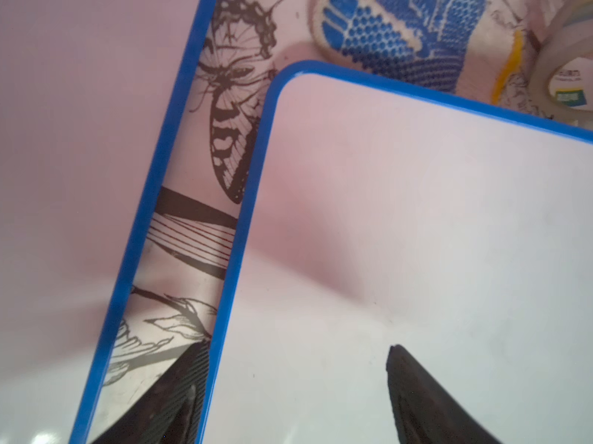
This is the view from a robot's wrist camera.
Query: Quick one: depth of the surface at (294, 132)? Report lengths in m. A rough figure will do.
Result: roughly 0.11 metres
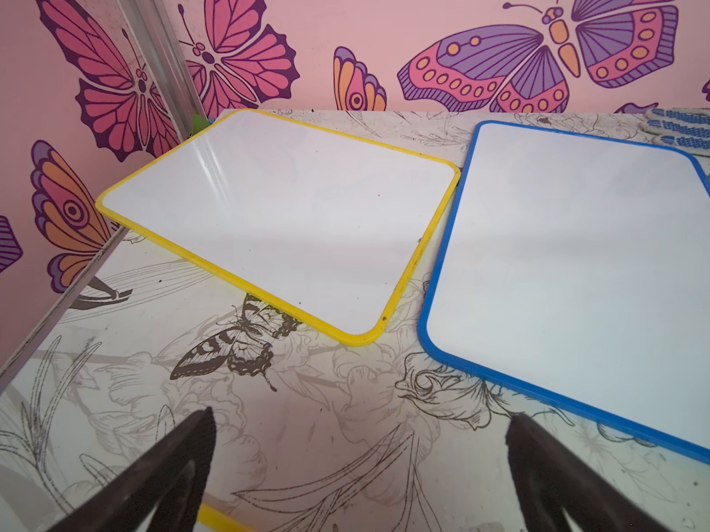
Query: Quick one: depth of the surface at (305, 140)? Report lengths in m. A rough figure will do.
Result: roughly 0.34 metres
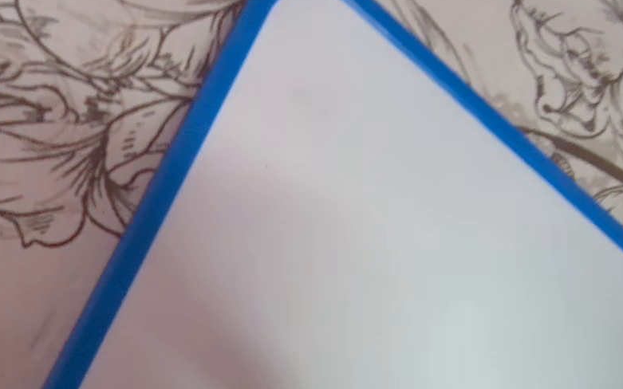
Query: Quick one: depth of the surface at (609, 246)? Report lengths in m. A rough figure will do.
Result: roughly 0.19 metres
